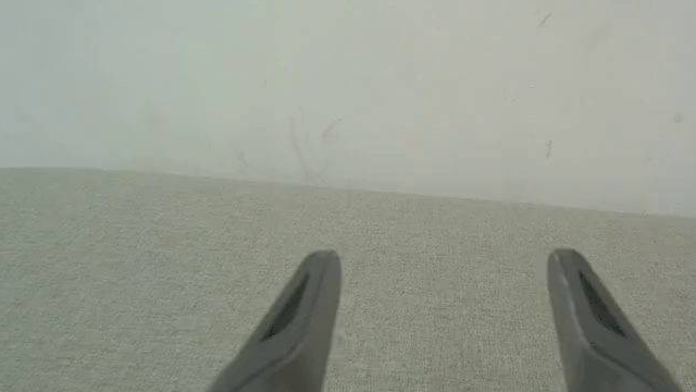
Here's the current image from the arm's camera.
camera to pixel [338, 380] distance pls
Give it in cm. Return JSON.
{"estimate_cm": 24.4}
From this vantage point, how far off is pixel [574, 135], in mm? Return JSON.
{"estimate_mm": 516}
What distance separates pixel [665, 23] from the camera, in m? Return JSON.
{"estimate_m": 0.443}
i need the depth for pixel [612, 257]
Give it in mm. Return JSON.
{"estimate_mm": 326}
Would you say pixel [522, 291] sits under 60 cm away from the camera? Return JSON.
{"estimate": true}
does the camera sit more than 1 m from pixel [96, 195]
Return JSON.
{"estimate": false}
